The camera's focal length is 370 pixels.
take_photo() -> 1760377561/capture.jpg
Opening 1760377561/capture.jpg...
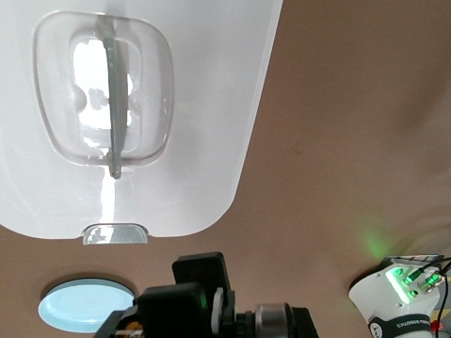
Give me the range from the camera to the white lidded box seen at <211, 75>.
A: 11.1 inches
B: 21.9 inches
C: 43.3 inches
A
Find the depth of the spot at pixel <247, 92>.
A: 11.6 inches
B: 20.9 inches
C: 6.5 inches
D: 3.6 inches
A
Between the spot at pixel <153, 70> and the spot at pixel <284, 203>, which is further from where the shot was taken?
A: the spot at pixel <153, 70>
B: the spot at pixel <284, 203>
B
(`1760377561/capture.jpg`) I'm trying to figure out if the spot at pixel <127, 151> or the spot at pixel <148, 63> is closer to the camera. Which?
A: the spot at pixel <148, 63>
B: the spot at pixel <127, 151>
A
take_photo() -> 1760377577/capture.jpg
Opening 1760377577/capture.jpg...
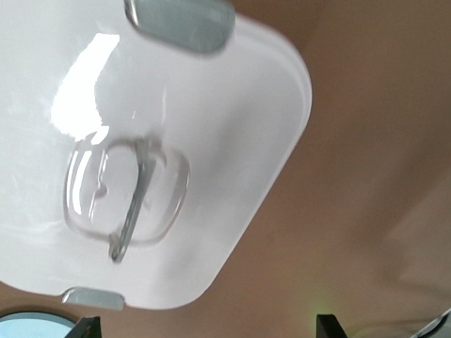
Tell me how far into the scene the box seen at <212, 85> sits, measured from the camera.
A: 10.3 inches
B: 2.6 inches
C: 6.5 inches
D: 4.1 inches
A
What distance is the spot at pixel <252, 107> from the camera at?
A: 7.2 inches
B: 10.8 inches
B
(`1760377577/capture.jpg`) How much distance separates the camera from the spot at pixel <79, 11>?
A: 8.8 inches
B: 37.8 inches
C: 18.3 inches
A
